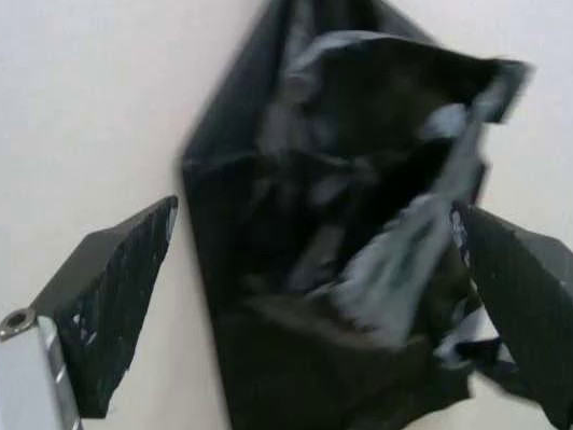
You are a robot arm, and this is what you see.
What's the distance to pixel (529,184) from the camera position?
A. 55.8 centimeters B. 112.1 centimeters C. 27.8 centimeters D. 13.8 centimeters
A
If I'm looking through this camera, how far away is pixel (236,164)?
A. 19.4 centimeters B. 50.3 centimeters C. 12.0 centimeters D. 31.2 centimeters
D
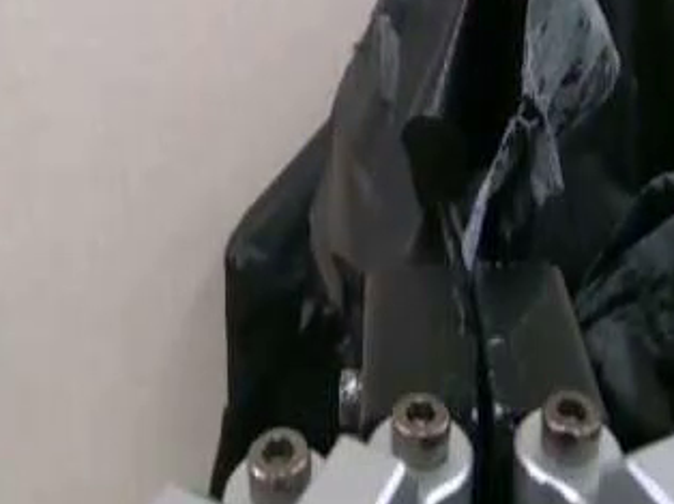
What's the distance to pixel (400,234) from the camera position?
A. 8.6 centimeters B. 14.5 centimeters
B
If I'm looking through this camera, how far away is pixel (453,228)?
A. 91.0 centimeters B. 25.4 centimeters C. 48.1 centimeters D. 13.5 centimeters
D
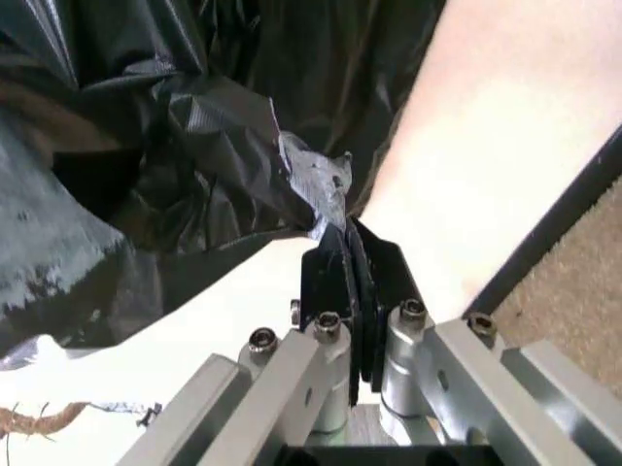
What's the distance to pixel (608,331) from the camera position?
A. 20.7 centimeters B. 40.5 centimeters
B
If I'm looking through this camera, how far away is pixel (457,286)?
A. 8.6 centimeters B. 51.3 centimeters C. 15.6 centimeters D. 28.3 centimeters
B
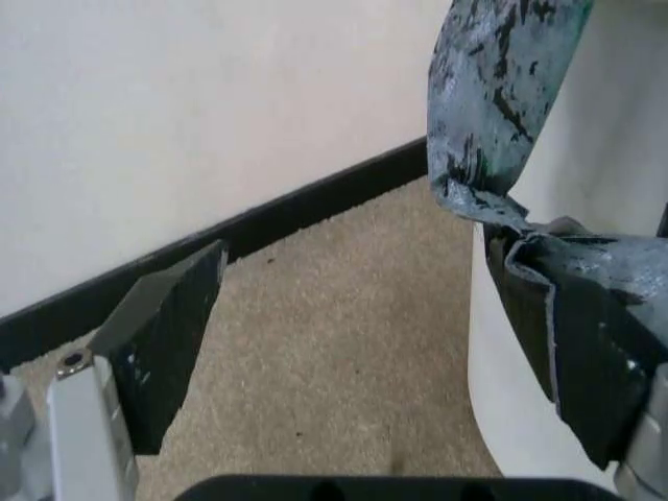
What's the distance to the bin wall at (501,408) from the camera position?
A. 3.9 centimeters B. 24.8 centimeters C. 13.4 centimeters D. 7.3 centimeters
B
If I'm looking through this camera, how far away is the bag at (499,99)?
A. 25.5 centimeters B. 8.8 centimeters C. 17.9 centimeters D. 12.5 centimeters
B
